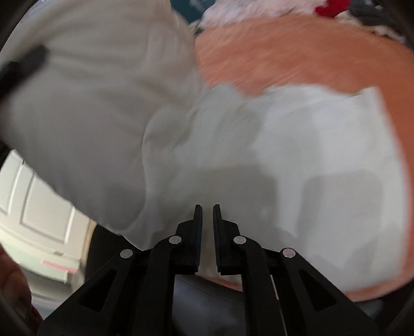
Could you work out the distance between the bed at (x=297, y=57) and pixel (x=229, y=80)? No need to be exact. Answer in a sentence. It comes to 214 mm.
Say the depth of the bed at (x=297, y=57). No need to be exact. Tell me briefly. Somewhere near 302 mm.
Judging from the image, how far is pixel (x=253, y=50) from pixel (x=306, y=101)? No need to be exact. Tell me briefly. About 381 mm apart.
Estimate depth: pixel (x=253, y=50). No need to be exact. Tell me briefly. 419 mm from the camera.
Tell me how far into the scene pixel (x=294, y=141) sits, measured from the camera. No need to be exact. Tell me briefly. Looks like 172 mm.
